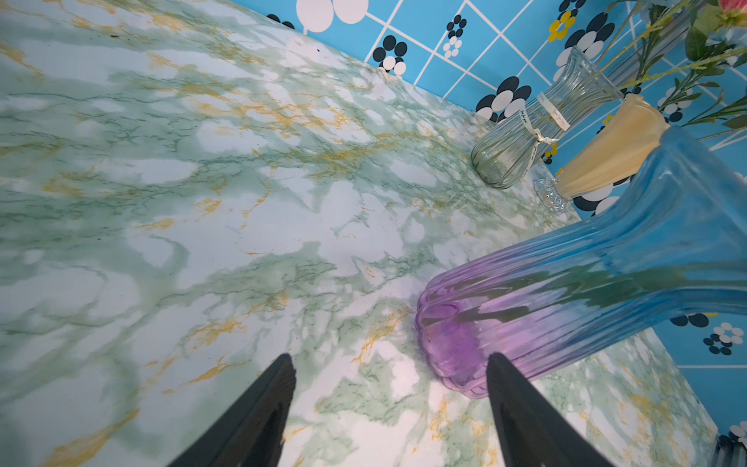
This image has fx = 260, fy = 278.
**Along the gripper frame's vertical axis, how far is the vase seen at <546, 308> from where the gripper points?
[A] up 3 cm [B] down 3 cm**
B

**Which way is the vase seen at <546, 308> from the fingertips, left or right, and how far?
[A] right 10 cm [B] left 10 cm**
A

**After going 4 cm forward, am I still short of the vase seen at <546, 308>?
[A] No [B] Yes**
B

